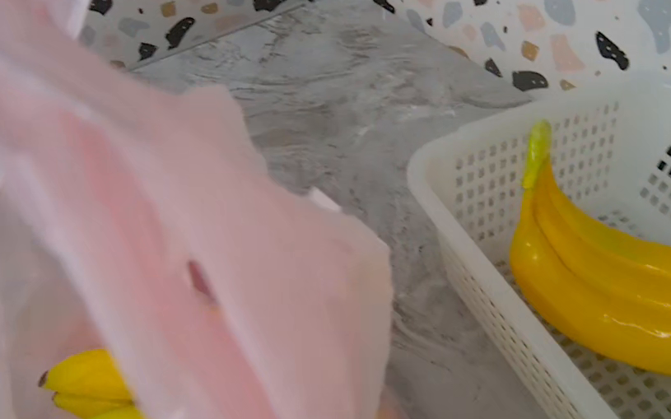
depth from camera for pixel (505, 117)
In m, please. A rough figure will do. 0.42 meters
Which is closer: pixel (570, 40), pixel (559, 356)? pixel (559, 356)
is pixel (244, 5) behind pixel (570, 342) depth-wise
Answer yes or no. yes
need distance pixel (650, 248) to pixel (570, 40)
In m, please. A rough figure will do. 0.25 meters
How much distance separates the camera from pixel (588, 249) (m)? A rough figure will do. 0.41 meters
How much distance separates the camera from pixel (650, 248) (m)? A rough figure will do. 0.41 meters
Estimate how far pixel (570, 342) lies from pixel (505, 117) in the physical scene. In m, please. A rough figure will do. 0.16 meters
